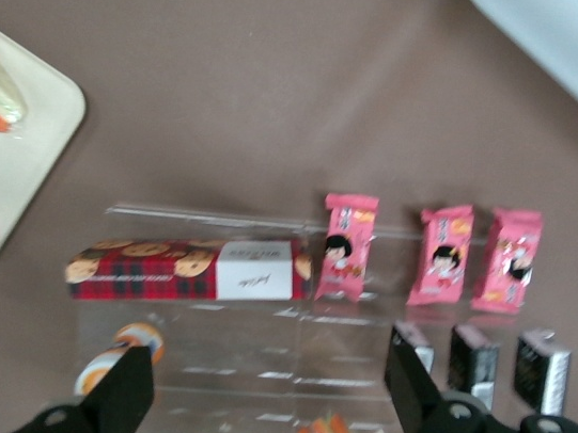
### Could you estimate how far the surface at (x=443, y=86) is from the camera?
49.5 cm

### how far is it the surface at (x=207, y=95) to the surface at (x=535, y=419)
46.6 cm

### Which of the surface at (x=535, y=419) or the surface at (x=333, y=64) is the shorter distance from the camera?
The surface at (x=535, y=419)

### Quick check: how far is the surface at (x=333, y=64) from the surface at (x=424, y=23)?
12.0 cm

